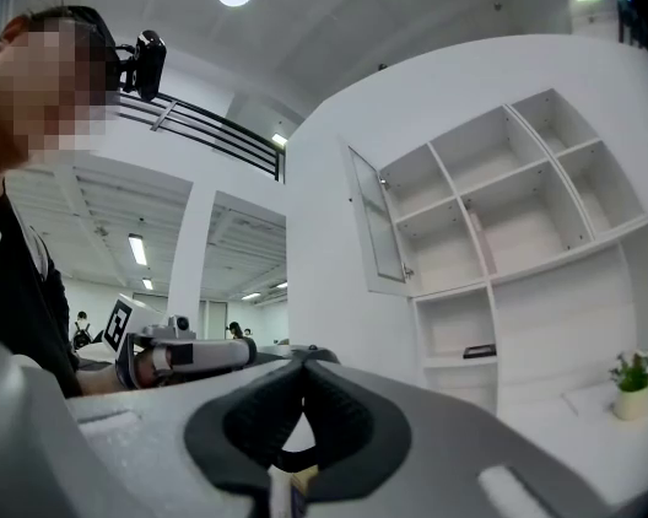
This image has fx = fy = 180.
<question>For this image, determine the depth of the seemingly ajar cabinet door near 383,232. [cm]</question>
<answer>68.0</answer>
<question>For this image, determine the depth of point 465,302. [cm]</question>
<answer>73.5</answer>
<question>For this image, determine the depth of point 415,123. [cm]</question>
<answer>107.0</answer>
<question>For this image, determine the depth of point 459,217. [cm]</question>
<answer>76.7</answer>
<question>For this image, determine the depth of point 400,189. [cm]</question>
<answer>101.2</answer>
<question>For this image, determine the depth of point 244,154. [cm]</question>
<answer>220.3</answer>
